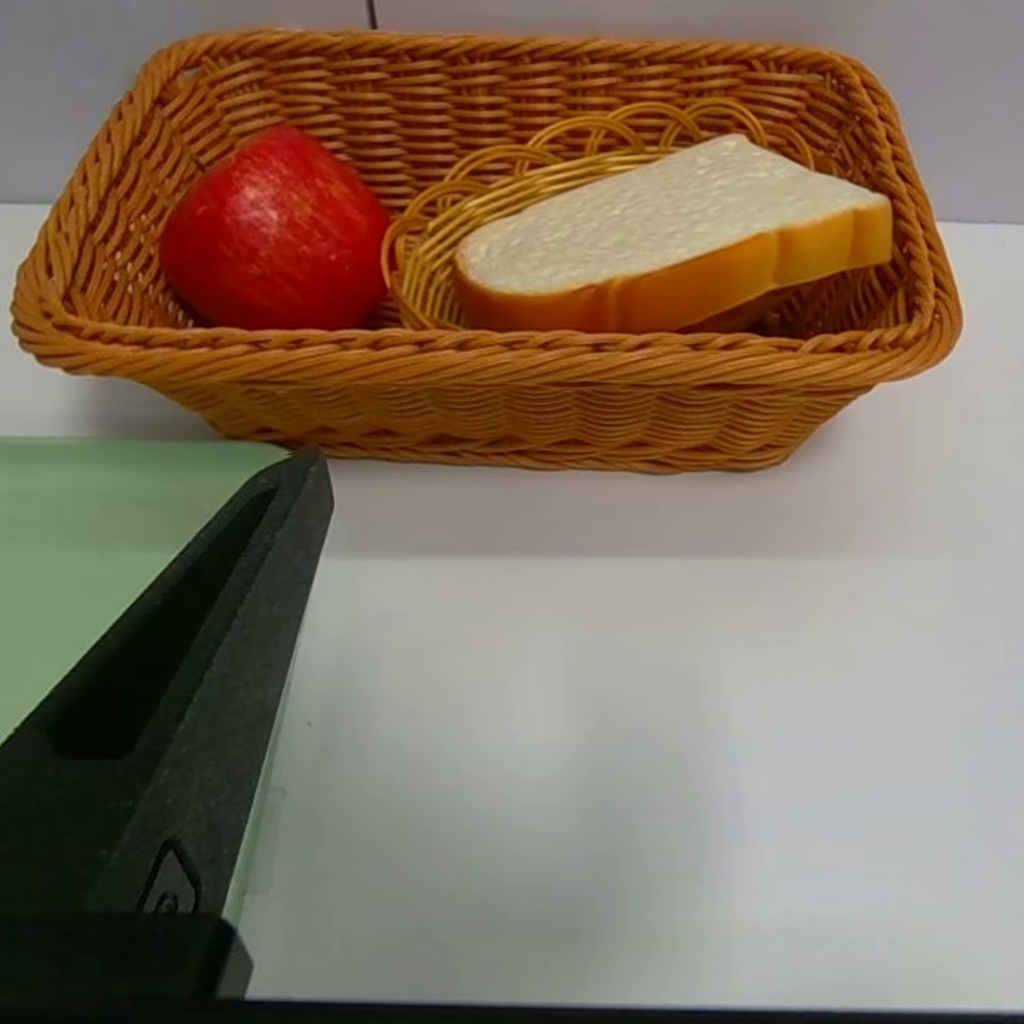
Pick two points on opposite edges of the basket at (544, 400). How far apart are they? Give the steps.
True size ≈ 29.4 cm
Edges: (38, 237), (946, 265)
Apparent size = sqrt((946 - 38)^2 + (265 - 237)^2) = 908 px
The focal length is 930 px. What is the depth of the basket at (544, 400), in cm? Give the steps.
Depth = focal length * true size / apparent size = 930 * 29.4 / 908 = 30.1 cm
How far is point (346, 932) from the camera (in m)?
0.253
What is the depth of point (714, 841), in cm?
27.3
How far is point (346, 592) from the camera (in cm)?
32.7
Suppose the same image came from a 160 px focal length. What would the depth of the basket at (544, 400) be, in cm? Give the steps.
Depth = focal length * true size / apparent size = 160 * 29.4 / 908 = 5.2 cm
